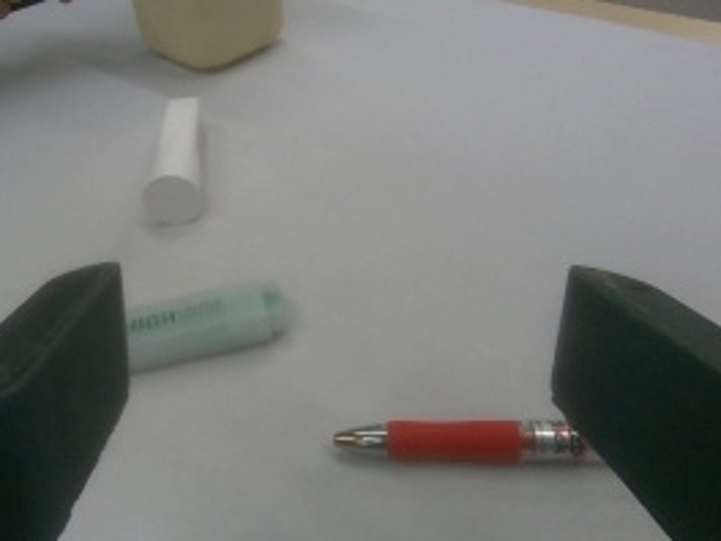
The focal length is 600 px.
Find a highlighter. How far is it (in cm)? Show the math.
Pixel: (200, 323)
Edge pixels: (200, 294), (213, 355)
Size in the image = sqrt((213 - 200)^2 + (355 - 294)^2) = 62 px
True size ≈ 2.3 cm
Distance from the camera = focal length * true size / size in the image = 600 * 2.3 / 62 = 22.3 cm
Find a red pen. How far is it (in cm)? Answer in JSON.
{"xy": [471, 444], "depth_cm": 17.4}
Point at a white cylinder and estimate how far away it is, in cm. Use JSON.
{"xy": [173, 162], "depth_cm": 27.4}
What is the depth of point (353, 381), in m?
0.20
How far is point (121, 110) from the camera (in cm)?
36.9
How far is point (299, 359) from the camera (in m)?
0.21
